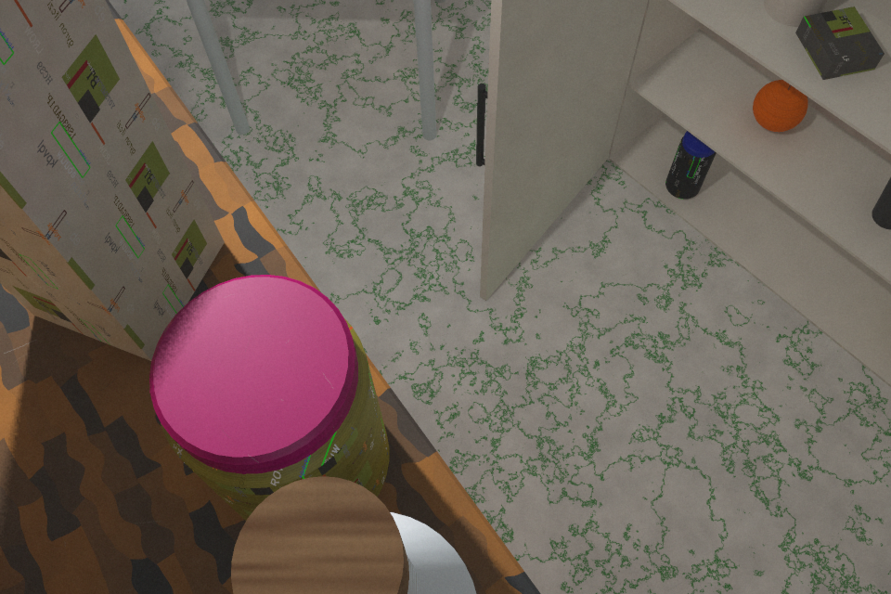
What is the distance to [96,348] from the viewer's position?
41.8 centimetres

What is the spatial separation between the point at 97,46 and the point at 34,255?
90 mm

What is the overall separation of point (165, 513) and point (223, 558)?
3.5cm

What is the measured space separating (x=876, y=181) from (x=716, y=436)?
484 millimetres

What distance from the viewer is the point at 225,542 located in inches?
14.66

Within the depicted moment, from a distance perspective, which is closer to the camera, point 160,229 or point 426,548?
point 426,548

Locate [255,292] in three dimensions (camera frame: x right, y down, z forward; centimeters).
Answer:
(-6.8, -0.1, 29.6)

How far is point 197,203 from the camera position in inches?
15.90

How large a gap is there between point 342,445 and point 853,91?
1.100 metres

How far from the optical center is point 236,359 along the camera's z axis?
0.284m

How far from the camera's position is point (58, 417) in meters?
0.401

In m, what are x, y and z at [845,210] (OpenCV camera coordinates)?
(0.631, -0.137, 1.308)

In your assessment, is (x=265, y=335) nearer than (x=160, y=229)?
Yes

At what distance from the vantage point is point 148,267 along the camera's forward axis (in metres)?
0.381

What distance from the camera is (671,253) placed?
152.8 cm

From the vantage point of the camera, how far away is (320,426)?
27.3 centimetres

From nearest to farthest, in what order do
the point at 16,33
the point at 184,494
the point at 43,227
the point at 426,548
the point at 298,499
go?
the point at 298,499 → the point at 426,548 → the point at 16,33 → the point at 43,227 → the point at 184,494
